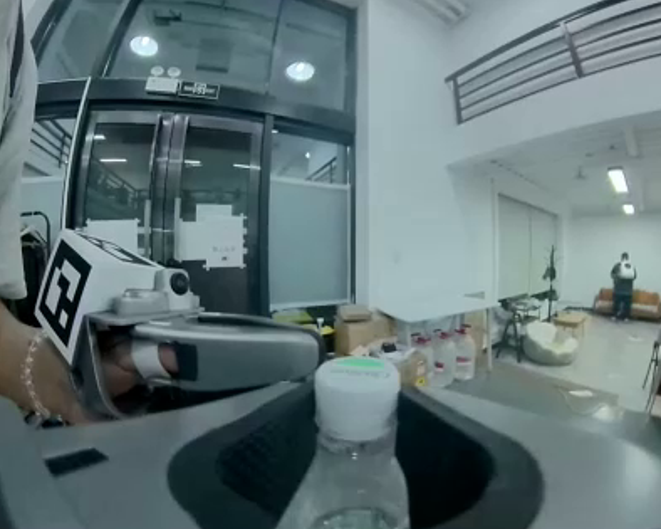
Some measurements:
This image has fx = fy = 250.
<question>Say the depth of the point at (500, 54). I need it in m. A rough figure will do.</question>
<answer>2.03</answer>
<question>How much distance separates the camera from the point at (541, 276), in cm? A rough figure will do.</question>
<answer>443</answer>
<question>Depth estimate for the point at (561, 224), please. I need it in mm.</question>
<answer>4731</answer>
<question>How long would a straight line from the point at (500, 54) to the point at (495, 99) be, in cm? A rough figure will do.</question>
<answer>62</answer>
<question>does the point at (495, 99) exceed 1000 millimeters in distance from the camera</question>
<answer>Yes.</answer>
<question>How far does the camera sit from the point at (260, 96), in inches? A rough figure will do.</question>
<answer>84</answer>
